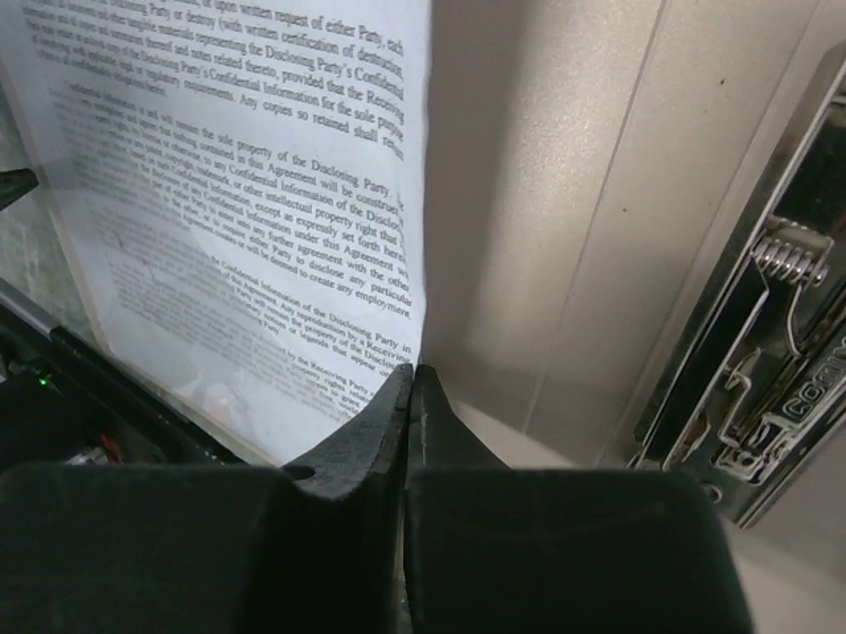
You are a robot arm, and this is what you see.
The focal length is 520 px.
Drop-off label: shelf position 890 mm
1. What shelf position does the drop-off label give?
The label gives a shelf position of 890 mm.
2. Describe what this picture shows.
A dark two-fingered gripper is at the edge of a sheet of printed text, beside a beige surface with a metal clip mechanism on it.
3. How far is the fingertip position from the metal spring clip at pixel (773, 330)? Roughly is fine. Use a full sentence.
The gap from the gripper tips to the metal spring clip at pixel (773, 330) is around 3 inches.
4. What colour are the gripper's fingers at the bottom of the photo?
Black or dark grey
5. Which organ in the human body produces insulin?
The pancreas
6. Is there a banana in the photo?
No, there isn't.
